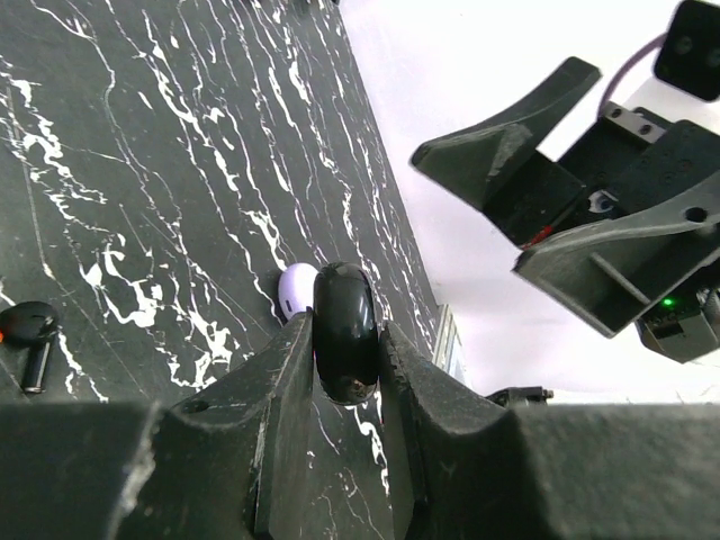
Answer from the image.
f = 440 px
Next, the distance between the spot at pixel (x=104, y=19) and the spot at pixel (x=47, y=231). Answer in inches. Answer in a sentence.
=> Measured point to point, the spot at pixel (x=104, y=19) and the spot at pixel (x=47, y=231) are 4.9 in apart.
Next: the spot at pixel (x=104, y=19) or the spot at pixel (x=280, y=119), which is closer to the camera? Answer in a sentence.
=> Comparing the spot at pixel (x=104, y=19) with the spot at pixel (x=280, y=119), the nearer to the camera is the spot at pixel (x=104, y=19).
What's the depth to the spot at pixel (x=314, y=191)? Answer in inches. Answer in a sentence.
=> The estimated depth of the spot at pixel (x=314, y=191) from the camera is 16.2 in.
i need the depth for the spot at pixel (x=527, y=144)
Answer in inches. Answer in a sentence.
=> Relative to the camera, the spot at pixel (x=527, y=144) sits at a depth of 10.0 in.
